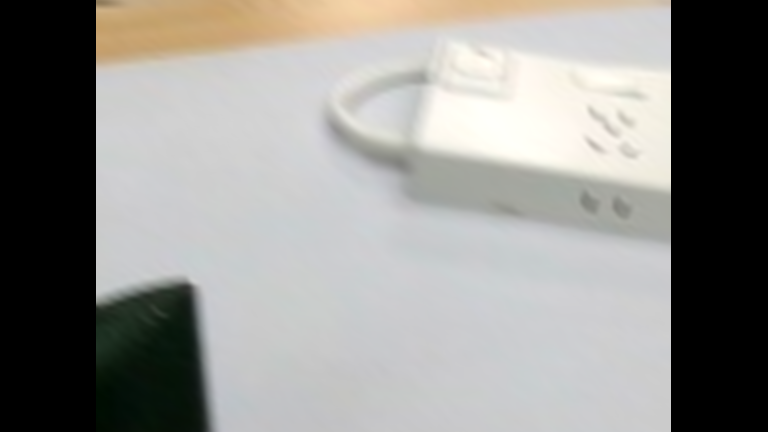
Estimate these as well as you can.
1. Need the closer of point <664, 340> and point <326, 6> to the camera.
Point <664, 340>
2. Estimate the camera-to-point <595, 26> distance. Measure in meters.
0.479 meters
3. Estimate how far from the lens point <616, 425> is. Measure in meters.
0.267 meters
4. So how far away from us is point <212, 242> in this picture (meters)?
0.323 meters
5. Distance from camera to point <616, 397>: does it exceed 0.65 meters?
No
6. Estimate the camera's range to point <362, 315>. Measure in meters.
0.300 meters
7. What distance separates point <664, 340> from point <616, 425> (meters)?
0.045 meters
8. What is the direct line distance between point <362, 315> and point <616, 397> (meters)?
0.088 meters
